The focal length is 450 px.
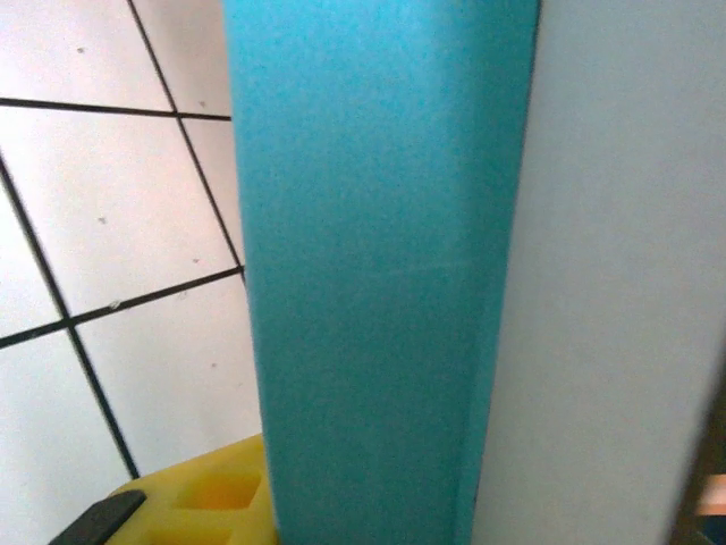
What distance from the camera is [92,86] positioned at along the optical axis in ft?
0.748

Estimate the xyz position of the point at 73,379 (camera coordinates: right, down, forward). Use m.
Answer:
(-0.118, 0.042, 0.182)

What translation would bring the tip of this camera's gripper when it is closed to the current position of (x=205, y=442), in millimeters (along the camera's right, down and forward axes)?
(-79, 47, 126)

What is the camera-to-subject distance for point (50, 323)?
18.1 centimetres

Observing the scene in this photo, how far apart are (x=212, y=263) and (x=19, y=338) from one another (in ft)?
0.331

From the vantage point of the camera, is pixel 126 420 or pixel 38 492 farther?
pixel 126 420

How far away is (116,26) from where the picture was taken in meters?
0.251

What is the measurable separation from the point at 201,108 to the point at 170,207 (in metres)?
0.080

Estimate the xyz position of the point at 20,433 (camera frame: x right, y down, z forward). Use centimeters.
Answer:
(-12.6, 5.7, 16.3)

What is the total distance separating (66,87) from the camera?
0.217 m

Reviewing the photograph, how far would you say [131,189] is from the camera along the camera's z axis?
228 millimetres

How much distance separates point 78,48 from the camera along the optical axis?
0.750ft

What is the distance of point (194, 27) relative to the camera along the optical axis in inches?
11.86

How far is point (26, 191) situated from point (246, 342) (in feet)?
0.415

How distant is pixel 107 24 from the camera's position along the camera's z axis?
0.807ft

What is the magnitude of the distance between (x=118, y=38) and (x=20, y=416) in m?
0.205

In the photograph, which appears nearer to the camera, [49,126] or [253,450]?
[253,450]

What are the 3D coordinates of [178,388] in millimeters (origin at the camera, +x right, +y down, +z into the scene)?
(-89, 54, 216)

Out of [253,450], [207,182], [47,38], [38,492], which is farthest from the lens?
[207,182]

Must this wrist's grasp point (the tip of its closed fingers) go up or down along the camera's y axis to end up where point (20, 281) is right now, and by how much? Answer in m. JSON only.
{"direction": "up", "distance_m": 0.033}

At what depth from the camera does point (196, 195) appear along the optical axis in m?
0.261

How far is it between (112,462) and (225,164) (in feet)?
0.594

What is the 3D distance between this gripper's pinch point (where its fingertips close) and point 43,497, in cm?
14.6

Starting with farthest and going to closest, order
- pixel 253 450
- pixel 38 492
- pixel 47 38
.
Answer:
pixel 47 38 > pixel 38 492 > pixel 253 450

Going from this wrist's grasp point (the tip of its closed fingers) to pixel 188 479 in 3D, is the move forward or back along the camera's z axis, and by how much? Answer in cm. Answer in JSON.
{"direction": "back", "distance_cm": 2.6}

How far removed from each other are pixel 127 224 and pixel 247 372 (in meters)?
0.100

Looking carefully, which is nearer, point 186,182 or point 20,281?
point 20,281
